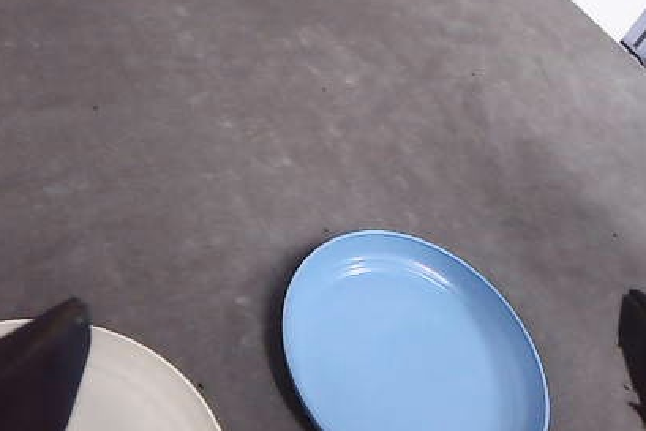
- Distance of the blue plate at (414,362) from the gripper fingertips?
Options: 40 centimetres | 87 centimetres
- 40 centimetres
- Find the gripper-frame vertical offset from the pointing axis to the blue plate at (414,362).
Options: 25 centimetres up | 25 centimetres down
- 25 centimetres down
